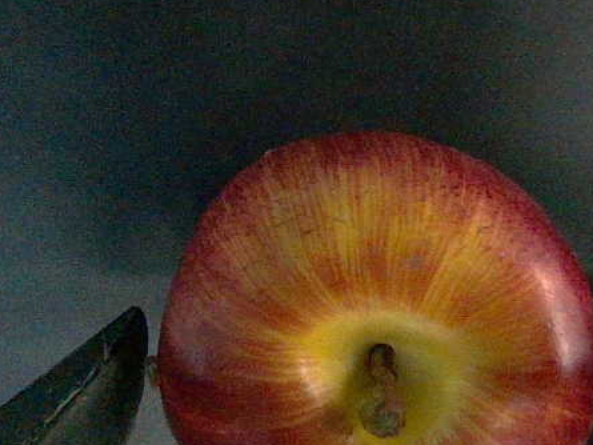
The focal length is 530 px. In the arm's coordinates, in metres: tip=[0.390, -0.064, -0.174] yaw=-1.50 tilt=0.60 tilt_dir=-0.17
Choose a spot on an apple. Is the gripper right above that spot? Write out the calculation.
Apple: at (381, 339)
Going straight down, the gripper lands at: (363, 330)
Gap right in the image: about -0.002 m
Gap up in the image: about 0.001 m
Image right, in the arm's axes = (cos(yaw), sin(yaw)) = (cos(-1.50), sin(-1.50)) = (0.071, -0.997)
Image up, in the arm's axes = (-sin(yaw), cos(yaw)) = (0.997, 0.071)
Move = gap right * image right + gap up * image up = -0.002 * (0.071, -0.997) + 0.001 * (0.997, 0.071) = (0.001, 0.002) m
Goal = tip + move = (0.390, -0.064) + (0.001, 0.002) = (0.391, -0.062) m
Length of the move = sqrt(0.001^2 + 0.002^2) = 0.002 m
Lined up (within 0.02 m)? 0.002 < 0.02, so yes
